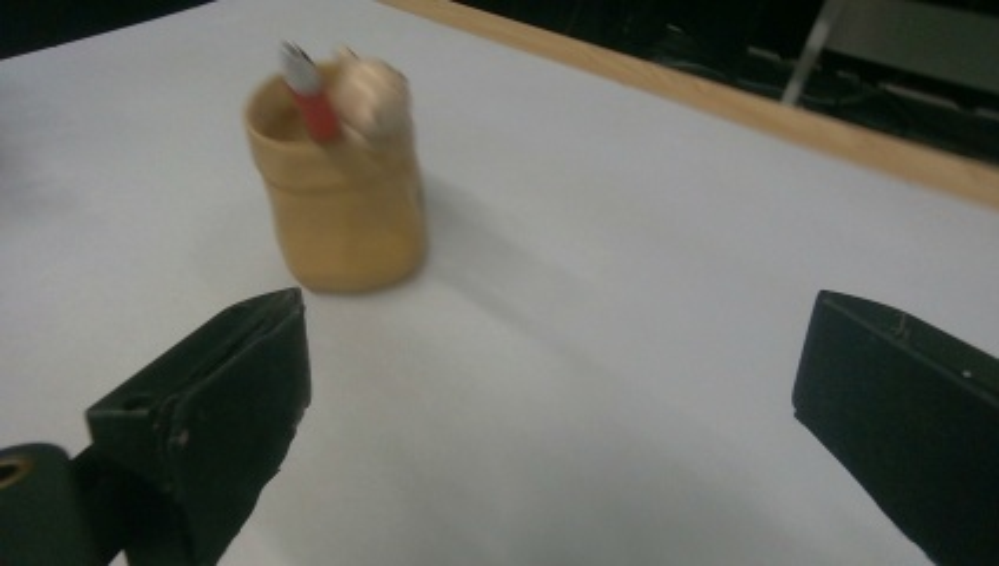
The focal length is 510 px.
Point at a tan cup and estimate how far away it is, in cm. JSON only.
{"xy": [342, 182], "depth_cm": 20.1}
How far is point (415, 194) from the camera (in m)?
0.23
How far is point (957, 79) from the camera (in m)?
1.39
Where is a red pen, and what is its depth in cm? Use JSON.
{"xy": [302, 76], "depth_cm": 15.4}
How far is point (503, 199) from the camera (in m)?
0.30
